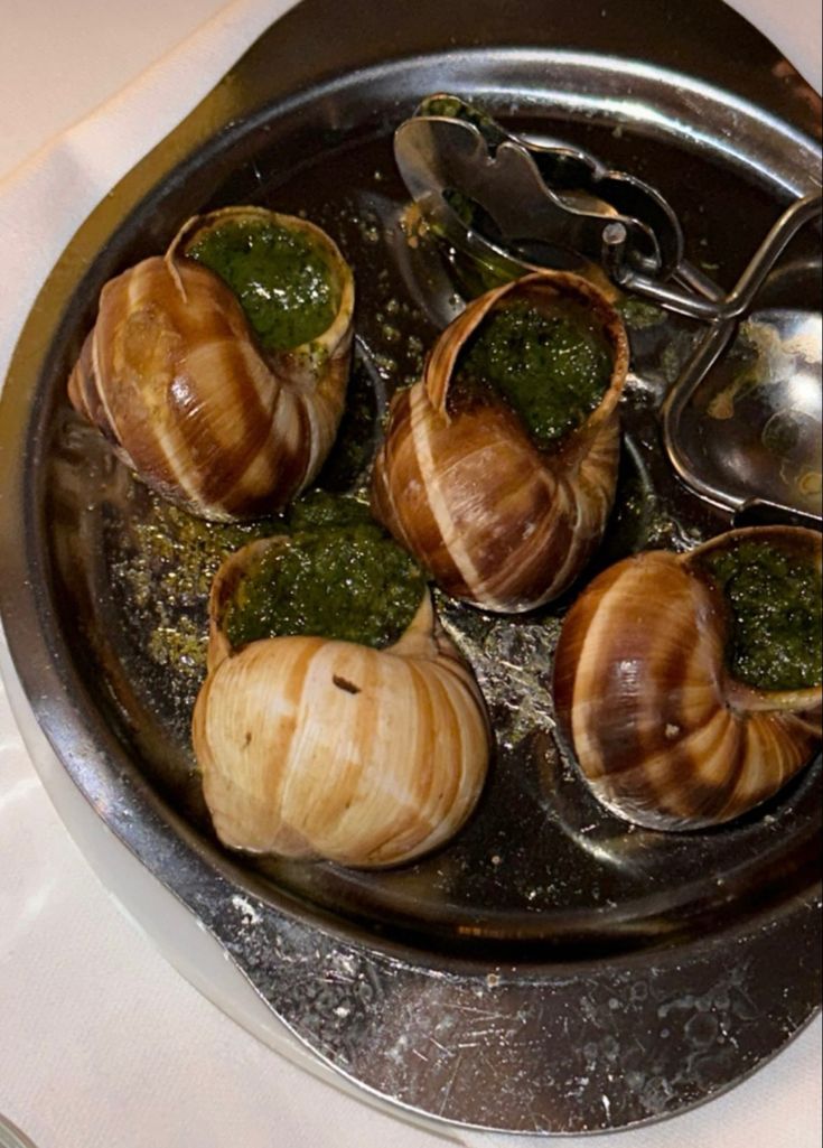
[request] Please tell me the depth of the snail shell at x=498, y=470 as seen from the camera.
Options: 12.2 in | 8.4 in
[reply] 8.4 in
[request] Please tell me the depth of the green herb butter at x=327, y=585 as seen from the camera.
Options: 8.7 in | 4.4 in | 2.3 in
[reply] 8.7 in
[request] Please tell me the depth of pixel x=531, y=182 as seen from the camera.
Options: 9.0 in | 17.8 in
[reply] 9.0 in
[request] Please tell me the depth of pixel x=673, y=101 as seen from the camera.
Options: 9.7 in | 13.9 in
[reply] 9.7 in
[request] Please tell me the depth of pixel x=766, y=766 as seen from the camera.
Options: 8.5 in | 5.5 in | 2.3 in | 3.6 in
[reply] 8.5 in
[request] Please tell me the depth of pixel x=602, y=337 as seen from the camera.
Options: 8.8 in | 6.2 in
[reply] 8.8 in
